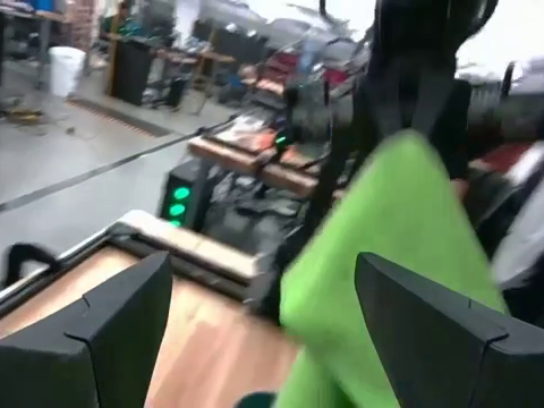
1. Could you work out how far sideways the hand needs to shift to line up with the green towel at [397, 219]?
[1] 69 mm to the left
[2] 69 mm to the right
[2] 69 mm to the right
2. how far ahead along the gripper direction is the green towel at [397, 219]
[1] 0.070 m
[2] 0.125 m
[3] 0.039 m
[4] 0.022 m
[1] 0.070 m
